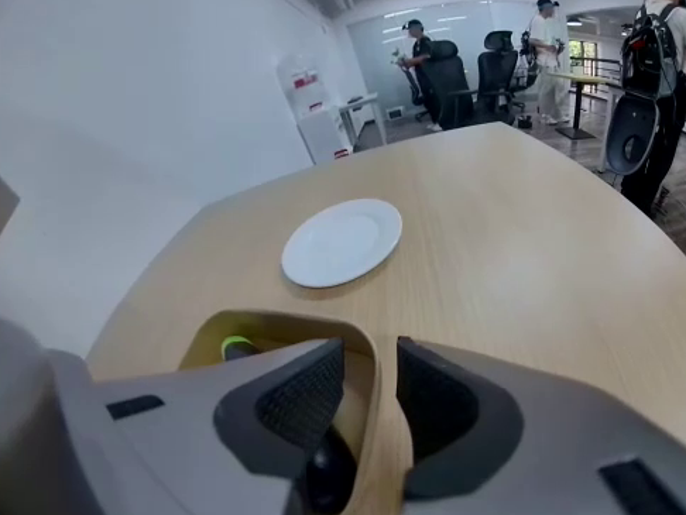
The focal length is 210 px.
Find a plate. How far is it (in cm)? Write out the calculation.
Location: (342, 241)
Opposite edges: (282, 272), (399, 214)
Span in pixels = sqrt((399 - 282)^2 + (272 - 214)^2) = 131 px
Physical span: about 15.1 cm
Depth = focal length * physical span / span in pixels = 210 * 15.1 / 131 = 24.2 cm
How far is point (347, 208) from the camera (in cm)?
30.0
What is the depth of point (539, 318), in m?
0.124
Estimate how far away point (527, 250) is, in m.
0.171
